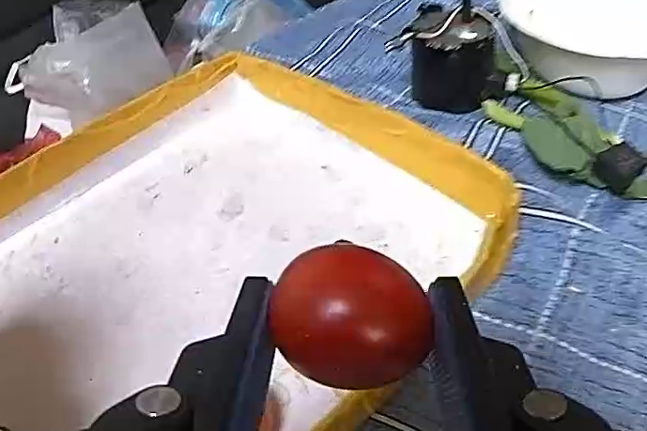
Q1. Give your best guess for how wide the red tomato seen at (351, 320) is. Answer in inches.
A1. Probably around 1.2 inches.

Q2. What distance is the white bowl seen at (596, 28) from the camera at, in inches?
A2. Approximately 17.1 inches.

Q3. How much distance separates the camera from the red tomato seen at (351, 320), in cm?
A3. It's 10.0 centimetres away.

